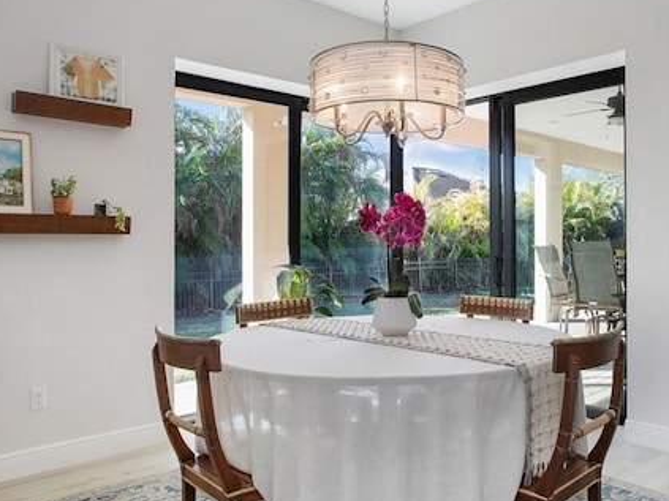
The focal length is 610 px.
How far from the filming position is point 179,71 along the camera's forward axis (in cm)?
388

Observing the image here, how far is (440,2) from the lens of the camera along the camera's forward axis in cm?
414

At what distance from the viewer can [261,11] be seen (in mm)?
3986

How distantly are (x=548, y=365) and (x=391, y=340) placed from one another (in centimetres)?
61

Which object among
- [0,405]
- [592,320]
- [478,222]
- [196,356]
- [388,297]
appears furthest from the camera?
[478,222]

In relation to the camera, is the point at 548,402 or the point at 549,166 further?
the point at 549,166

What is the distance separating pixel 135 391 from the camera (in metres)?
3.54

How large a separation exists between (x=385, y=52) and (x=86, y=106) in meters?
1.80

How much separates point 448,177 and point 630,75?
165 centimetres

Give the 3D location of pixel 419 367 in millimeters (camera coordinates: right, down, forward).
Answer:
(249, 338, 1758)

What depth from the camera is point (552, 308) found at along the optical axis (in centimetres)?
400

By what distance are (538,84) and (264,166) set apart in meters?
1.95

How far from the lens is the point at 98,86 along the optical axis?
336 centimetres

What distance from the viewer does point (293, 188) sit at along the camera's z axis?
4.37 meters

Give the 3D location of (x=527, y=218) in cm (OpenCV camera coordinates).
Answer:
(134, -22, 415)

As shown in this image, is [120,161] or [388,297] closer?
[388,297]

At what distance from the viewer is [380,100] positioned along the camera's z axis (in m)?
2.16

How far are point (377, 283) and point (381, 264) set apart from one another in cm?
35

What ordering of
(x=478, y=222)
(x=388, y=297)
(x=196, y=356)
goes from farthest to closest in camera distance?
(x=478, y=222) → (x=388, y=297) → (x=196, y=356)

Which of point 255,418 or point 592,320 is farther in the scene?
point 592,320

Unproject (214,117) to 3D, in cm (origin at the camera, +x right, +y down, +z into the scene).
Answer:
(-77, -87, 408)

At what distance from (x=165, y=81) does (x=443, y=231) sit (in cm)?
225

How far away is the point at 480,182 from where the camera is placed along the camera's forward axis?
14.7 feet
